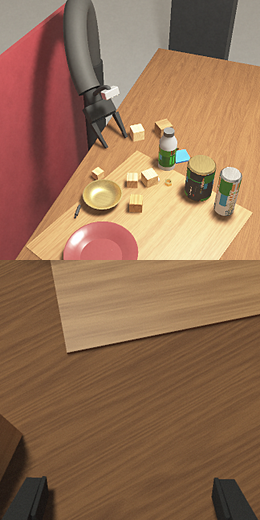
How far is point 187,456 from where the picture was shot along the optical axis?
0.171 meters

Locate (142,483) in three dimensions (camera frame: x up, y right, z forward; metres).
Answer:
(-0.041, 0.005, 0.167)

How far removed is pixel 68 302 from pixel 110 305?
21 mm

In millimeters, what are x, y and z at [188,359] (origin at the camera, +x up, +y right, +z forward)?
(15, 28, 187)

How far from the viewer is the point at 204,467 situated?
170 millimetres

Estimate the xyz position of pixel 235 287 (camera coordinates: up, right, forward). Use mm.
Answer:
(52, 54, 199)

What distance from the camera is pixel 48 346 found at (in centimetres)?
19.0

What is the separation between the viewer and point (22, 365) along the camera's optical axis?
0.187m

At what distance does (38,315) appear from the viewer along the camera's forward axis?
0.644 feet

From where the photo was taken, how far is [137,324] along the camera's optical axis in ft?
0.629

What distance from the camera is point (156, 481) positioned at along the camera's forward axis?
0.168m

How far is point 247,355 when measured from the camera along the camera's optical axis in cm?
18.8

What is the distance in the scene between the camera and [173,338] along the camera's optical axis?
0.628ft
